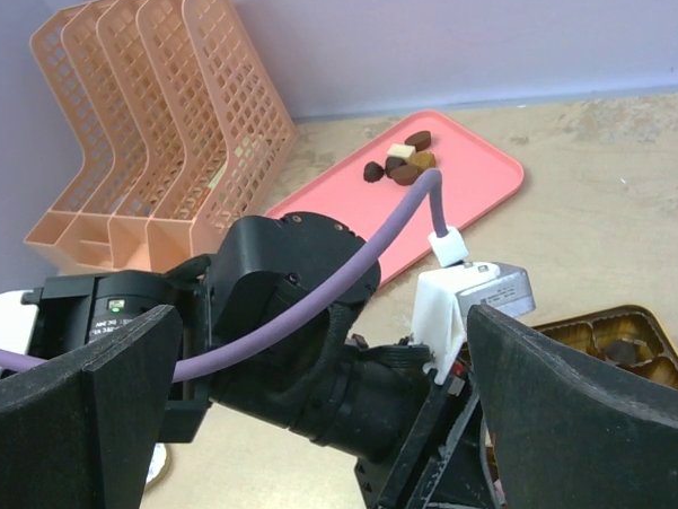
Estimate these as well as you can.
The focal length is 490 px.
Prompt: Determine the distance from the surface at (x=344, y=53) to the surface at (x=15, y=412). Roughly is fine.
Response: roughly 728 millimeters

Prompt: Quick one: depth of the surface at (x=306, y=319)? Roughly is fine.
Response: roughly 198 millimeters

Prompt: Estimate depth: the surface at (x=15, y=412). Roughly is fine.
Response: roughly 70 millimeters

